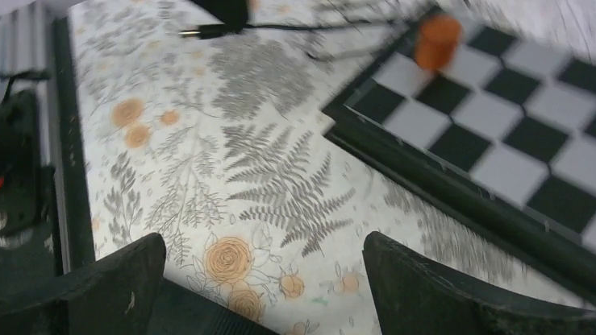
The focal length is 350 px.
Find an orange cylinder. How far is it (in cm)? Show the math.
Position in the image: (441, 28)
Opposite edges: (418, 38), (456, 47)
Size in pixels = √((456 − 418)² + (47 − 38)²) = 39 px
Real size ≈ 2.9 cm
Depth = focal length × real size / size in pixels = 350 × 2.9 / 39 = 26.0 cm
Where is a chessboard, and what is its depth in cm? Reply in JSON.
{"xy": [481, 132], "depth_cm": 25.2}
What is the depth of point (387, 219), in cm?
27.5
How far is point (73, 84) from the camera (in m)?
0.430
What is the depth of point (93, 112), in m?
0.397
